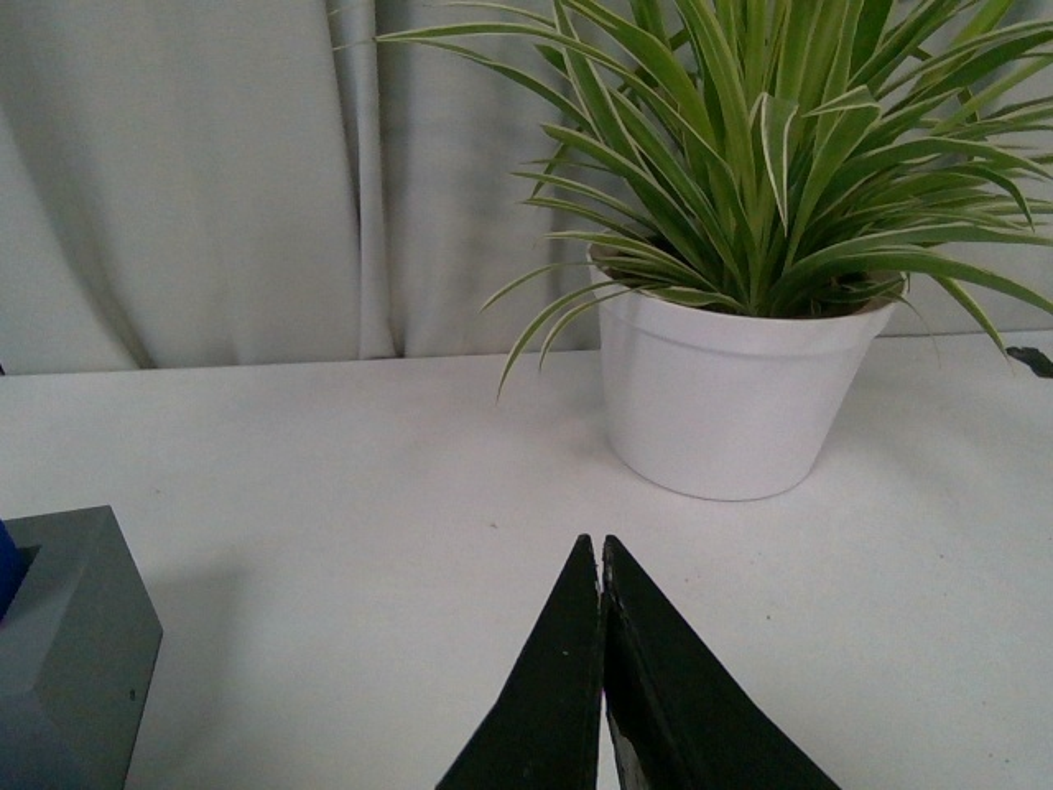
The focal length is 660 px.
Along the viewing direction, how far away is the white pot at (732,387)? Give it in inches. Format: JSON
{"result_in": 13.5}
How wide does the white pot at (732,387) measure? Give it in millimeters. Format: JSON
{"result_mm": 138}
